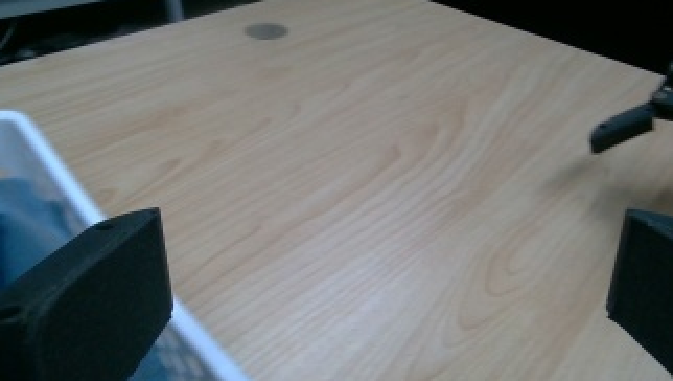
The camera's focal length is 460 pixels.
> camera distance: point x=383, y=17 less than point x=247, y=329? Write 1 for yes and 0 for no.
0
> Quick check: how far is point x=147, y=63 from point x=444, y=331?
0.377 metres
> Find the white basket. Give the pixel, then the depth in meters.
x=57, y=170, 0.191 metres
